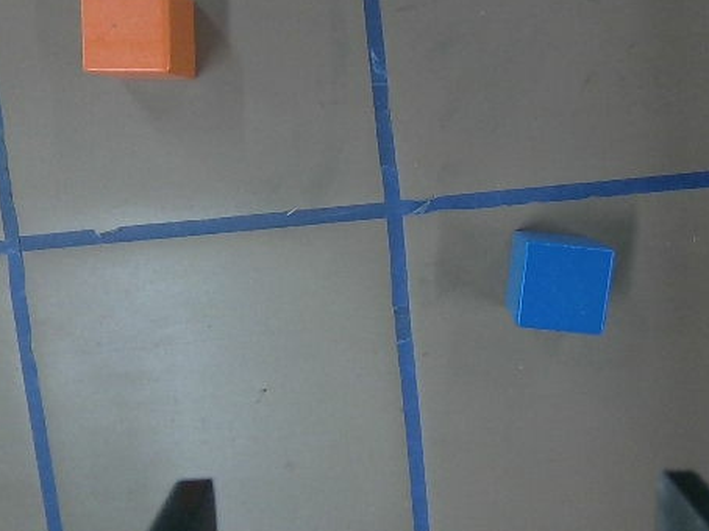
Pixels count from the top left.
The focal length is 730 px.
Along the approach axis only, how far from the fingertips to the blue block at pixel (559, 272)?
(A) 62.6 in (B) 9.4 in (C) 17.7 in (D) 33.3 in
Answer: (B)
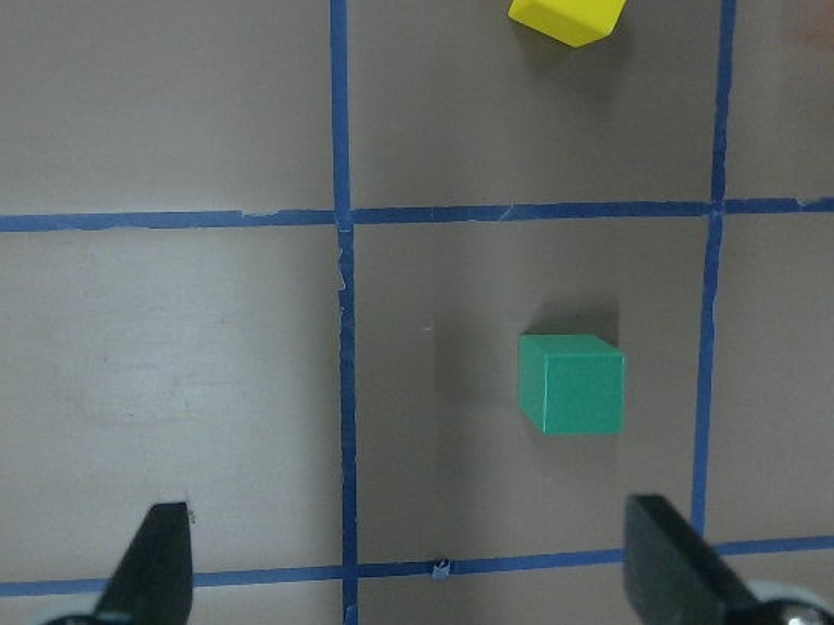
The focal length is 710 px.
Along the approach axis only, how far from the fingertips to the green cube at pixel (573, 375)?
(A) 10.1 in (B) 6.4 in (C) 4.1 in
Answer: (A)
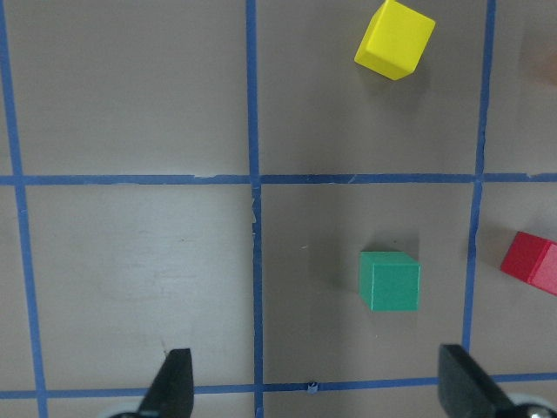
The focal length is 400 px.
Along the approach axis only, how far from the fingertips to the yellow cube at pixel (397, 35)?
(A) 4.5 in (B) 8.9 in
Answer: (B)
